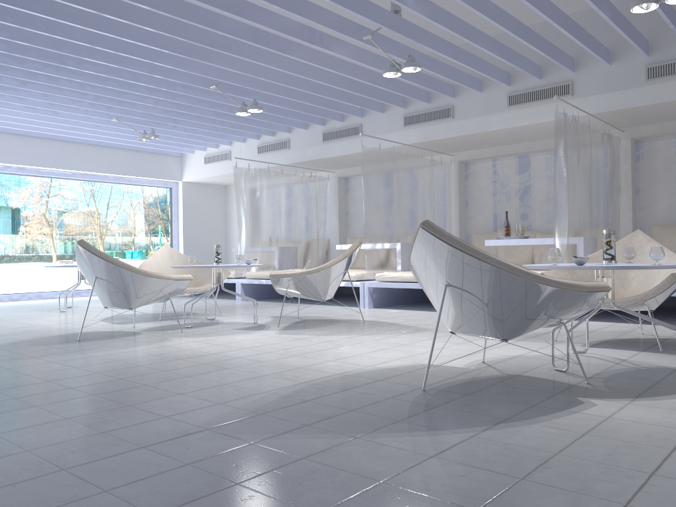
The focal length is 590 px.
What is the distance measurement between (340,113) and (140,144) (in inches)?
143

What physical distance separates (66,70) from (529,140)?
5356 mm

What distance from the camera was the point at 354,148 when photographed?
26.3 feet

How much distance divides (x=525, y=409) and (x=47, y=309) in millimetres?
6549

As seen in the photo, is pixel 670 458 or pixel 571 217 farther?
pixel 571 217

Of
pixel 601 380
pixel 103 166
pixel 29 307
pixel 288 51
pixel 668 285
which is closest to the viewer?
pixel 601 380

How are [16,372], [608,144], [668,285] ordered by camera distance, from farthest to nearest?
[608,144]
[668,285]
[16,372]

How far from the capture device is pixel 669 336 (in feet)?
13.5

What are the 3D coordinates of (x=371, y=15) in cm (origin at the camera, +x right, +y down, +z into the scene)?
(27, -188, 462)

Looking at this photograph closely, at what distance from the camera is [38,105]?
708 cm

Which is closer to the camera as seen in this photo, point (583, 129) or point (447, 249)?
point (447, 249)

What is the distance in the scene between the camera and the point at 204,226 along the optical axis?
1103 cm

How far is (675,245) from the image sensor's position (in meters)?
6.26

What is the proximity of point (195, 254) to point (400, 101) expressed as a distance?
5.28 metres

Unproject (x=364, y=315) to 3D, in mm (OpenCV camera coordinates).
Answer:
(266, 620, 5820)

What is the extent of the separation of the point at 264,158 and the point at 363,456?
25.7ft

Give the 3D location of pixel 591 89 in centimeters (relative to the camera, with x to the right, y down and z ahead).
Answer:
(257, -167, 595)

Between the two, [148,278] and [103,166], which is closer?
[148,278]

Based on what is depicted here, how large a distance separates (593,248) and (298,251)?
437 centimetres

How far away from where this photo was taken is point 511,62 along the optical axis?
5.72 metres

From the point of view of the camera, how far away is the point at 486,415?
218 centimetres

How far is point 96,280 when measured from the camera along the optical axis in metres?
4.53

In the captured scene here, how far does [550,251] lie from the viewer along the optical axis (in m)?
3.08
